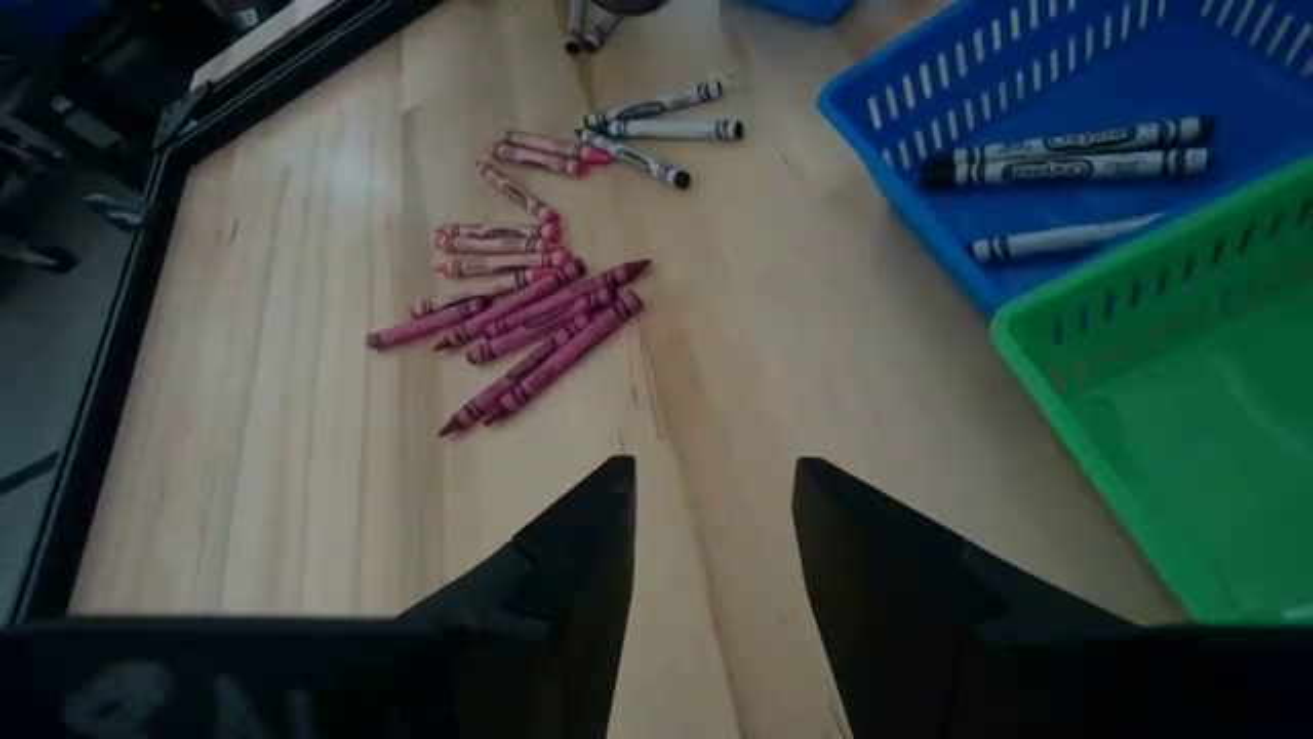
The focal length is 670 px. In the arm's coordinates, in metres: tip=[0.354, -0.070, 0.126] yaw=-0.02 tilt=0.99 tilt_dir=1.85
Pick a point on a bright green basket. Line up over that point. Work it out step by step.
Bright green basket: at (1156, 347)
Spot straight below the gripper: (862, 639)
Gap right in the picture ~ 0.103 m
Gap up in the picture ~ 0.071 m
Picture right, in the arm's axes = (cos(yaw), sin(yaw)) = (cos(-0.02), sin(-0.02)) = (1.000, -0.020)
Picture up, in the arm's axes = (-sin(yaw), cos(yaw)) = (0.020, 1.000)
Move = gap right * picture right + gap up * picture up = 0.103 * (1.000, -0.020) + 0.071 * (0.020, 1.000) = (0.104, 0.069) m
New position = tip + move = (0.354, -0.070) + (0.104, 0.069) = (0.458, -0.001) m
Length of the move = sqrt(0.104**2 + 0.069**2) = 0.125 m
Lined up before moving (within 0.02 m)? 0.125 >= 0.02, so no
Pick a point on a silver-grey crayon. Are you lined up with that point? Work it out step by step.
Silver-grey crayon: at (708, 91)
Spot straight below the gripper: (862, 639)
Gap right in the picture ~ -0.029 m
Gap up in the picture ~ 0.266 m
Picture right, in the arm's axes = (cos(yaw), sin(yaw)) = (cos(-0.02), sin(-0.02)) = (1.000, -0.020)
Picture up, in the arm's axes = (-sin(yaw), cos(yaw)) = (0.020, 1.000)
Move = gap right * picture right + gap up * picture up = -0.029 * (1.000, -0.020) + 0.266 * (0.020, 1.000) = (-0.024, 0.267) m
New position = tip + move = (0.354, -0.070) + (-0.024, 0.267) = (0.330, 0.197) m
Length of the move = sqrt((-0.024)**2 + 0.267**2) = 0.268 m
Lined up (within 0.02 m)? 0.268 >= 0.02, so no
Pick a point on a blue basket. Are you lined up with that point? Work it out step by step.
Blue basket: at (1010, 70)
Spot straight below the gripper: (862, 639)
Gap right in the picture ~ 0.093 m
Gap up in the picture ~ 0.188 m
Picture right, in the arm's axes = (cos(yaw), sin(yaw)) = (cos(-0.02), sin(-0.02)) = (1.000, -0.020)
Picture up, in the arm's axes = (-sin(yaw), cos(yaw)) = (0.020, 1.000)
Move = gap right * picture right + gap up * picture up = 0.093 * (1.000, -0.020) + 0.188 * (0.020, 1.000) = (0.097, 0.186) m
New position = tip + move = (0.354, -0.070) + (0.097, 0.186) = (0.451, 0.116) m
Length of the move = sqrt(0.097**2 + 0.186**2) = 0.210 m
Lined up (within 0.02 m)? 0.210 >= 0.02, so no
